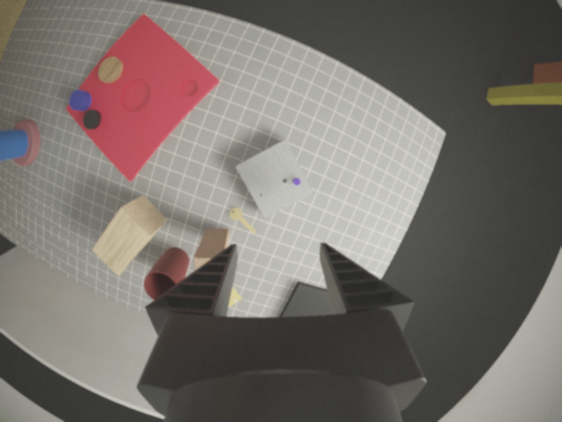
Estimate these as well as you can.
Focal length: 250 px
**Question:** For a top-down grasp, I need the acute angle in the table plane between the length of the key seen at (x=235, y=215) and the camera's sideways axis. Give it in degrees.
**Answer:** Roughly 40°

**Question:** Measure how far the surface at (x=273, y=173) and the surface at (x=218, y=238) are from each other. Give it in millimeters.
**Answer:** Roughly 121 mm

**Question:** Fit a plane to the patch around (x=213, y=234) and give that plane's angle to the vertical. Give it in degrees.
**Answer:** Roughly 0°

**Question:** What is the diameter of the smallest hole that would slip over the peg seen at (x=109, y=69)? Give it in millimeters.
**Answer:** Roughly 43 mm

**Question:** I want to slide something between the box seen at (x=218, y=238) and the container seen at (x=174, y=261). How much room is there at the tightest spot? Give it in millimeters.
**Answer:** Roughly 44 mm

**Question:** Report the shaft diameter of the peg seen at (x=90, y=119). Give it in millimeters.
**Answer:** Roughly 33 mm

